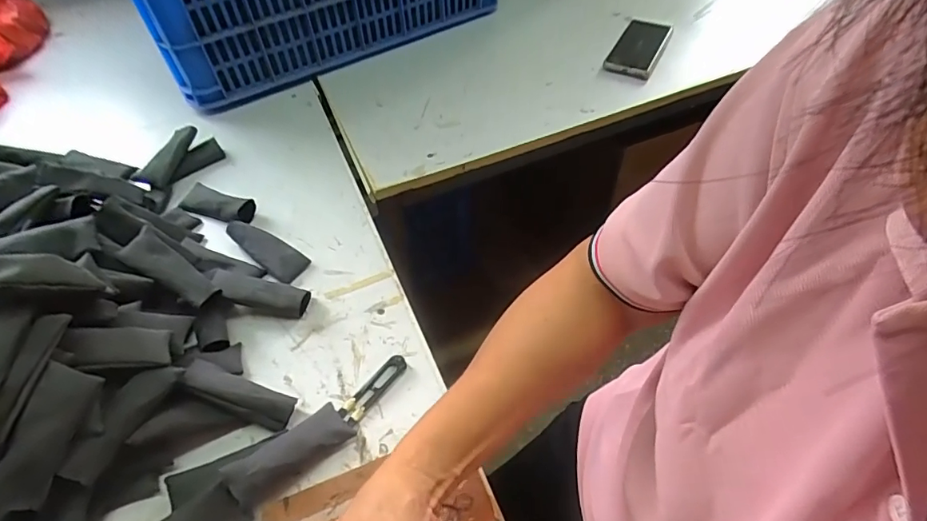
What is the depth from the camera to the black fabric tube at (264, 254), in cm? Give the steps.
Edges: (227, 224), (300, 274)
True size parallel to the image plane ≈ 10.2 cm
Size in the image = √((300 - 227)² + (274 - 224)²) = 88 px
Focal length ≈ 500 px
Distance from the camera = focal length · true size / size in the image = 500 · 10.2 / 88 = 58.0 cm
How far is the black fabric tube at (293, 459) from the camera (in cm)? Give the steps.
Edges: (232, 495), (340, 414)
True size parallel to the image plane ≈ 11.5 cm
Size in the image = √((340 - 232)² + (495 - 414)²) = 135 px
Distance from the camera = focal length · true size / size in the image = 500 · 11.5 / 135 = 42.6 cm
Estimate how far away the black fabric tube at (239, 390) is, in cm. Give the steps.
Edges: (184, 373), (290, 417)
True size parallel to the image plane ≈ 10.5 cm
Size in the image = √((290 - 184)² + (417 - 373)²) = 115 px
Distance from the camera = focal length · true size / size in the image = 500 · 10.5 / 115 = 45.7 cm
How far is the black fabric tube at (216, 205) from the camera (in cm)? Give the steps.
Edges: (185, 196), (254, 217)
True size parallel to the image plane ≈ 9.1 cm
Size in the image = √((254 - 185)² + (217 - 196)²) = 72 px
Distance from the camera = focal length · true size / size in the image = 500 · 9.1 / 72 = 63.2 cm
